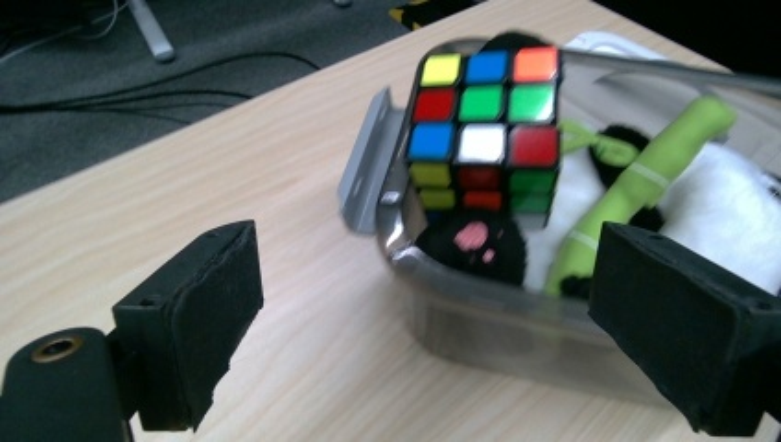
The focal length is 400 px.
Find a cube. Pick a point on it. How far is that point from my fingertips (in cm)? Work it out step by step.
Where the fingertips would meet: pixel (424, 247), depth: about 11.4 cm
Cube: pixel (483, 129), depth: about 15.0 cm
Forward = object depth - fingertip depth = 15.0 - 11.4 = 3.6 cm
Right of the fingertips: about 2.5 cm
Down from the fingertips: about -4.2 cm
Distance = sqrt(forward^2 + right^2 + down^2) = sqrt(3.6^2 + 2.5^2 + (-4.2)^2) = 6.1 cm
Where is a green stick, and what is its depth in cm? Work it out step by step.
Location: (647, 185)
Edges: (617, 179), (647, 207)
Span in the image = sqrt((647 - 617)^2 + (207 - 179)^2) = 41 px
True span: about 1.7 cm
Depth = focal length * true span / span in the image = 400 * 1.7 / 41 = 16.6 cm
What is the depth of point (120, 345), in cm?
6.2
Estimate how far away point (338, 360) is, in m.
0.25
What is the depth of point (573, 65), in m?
0.23
